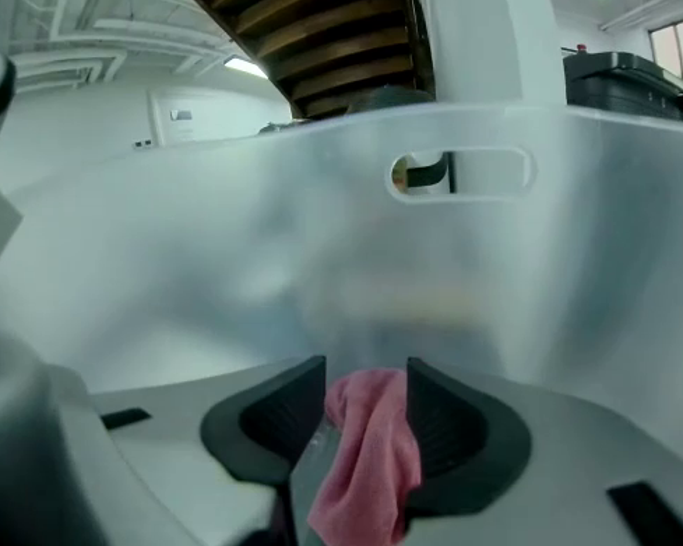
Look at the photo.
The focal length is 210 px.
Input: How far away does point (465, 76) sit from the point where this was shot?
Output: 51.2 cm
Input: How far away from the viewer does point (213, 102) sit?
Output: 215.7 cm
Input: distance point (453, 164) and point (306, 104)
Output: 171.0 cm
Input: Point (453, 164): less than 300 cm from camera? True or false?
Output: true
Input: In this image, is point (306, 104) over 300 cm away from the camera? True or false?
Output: false
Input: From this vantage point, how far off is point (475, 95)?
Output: 47.1 cm
